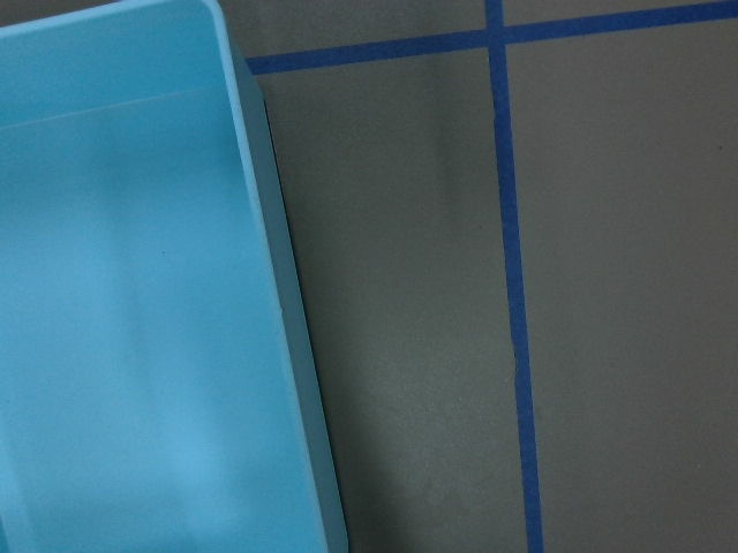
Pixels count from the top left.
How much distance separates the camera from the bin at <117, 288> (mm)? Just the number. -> 329
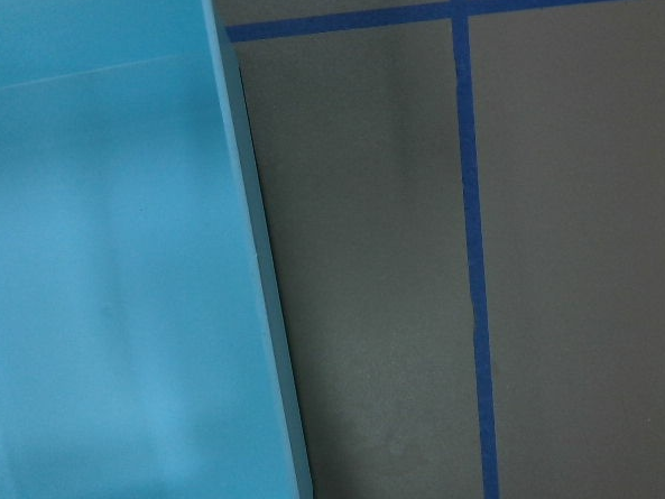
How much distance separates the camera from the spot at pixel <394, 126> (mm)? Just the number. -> 328
